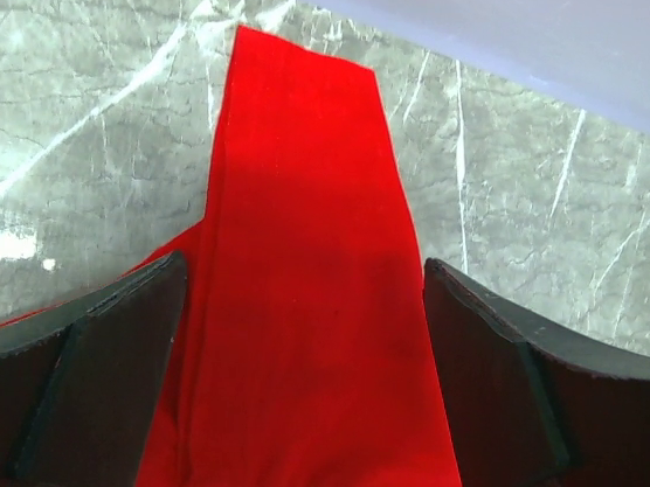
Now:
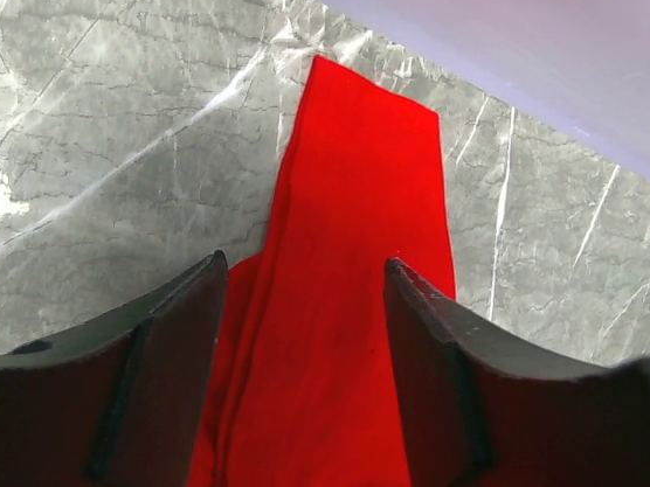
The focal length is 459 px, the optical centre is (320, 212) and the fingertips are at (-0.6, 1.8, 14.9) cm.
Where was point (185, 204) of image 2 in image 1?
[120, 180]
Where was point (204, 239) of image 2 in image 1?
[143, 213]
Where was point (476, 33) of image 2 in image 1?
out of view
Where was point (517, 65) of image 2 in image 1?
[448, 16]
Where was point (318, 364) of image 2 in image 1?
[279, 332]
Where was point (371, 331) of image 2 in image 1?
[333, 294]
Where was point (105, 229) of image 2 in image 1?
[40, 209]
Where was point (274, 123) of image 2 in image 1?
[203, 94]
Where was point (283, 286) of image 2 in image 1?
[231, 254]
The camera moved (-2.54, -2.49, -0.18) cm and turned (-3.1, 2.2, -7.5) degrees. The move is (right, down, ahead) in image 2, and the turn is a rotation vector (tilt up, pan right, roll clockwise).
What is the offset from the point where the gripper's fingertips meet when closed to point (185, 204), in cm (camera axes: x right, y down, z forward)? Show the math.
In image 1: (120, 180)
Lens distortion: small
With the camera's turn undone = (120, 180) rotated by (3.1, -2.2, 7.5) degrees = (105, 126)
Disparity in x = 105 - 185 = -80 px
Pixels from centre = 105 - 320 = -215 px
Depth = (focal length × move right - pixels from centre × move ahead) / disparity = (459 × (-2.54) - (-215) × (-0.18)) / (-80) = (-1165.86 - 38.7) / (-80) = -1204.56 / (-80) = 15.1 cm
Right of the camera = (x - centre x) × depth / focal length = (185 - 320) × 15.1 / 459 = -4.4 cm
Down from the camera = (y - centre y) × depth / focal length = (204 - 212) × 15.1 / 459 = -0.3 cm
Offset = (right, down, depth) - fingertips = (-4.4, -0.3, 15.1) - (-0.6, 1.8, 14.9) = (-3.8, -2.1, 0.2) cm
Would the fingertips close on that exact spot? no
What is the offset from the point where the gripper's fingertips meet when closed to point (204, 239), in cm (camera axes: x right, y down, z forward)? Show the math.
In image 1: (143, 213)
Lens distortion: small
With the camera's turn undone = (143, 213) rotated by (3.1, -2.2, 7.5) degrees = (125, 163)
Disparity in x = 125 - 204 = -79 px
Pixels from centre = 125 - 320 = -195 px
Depth = (focal length × move right - pixels from centre × move ahead) / disparity = (459 × (-2.54) - (-195) × (-0.18)) / (-79) = (-1165.86 - 35.1) / (-79) = -1200.96 / (-79) = 15.2 cm
Right of the camera = (x - centre x) × depth / focal length = (204 - 320) × 15.2 / 459 = -3.8 cm
Down from the camera = (y - centre y) × depth / focal length = (239 - 212) × 15.2 / 459 = 0.9 cm
Offset = (right, down, depth) - fingertips = (-3.8, 0.9, 15.2) - (-0.6, 1.8, 14.9) = (-3.2, -0.9, 0.3) cm
Would the fingertips close on that exact spot? maybe
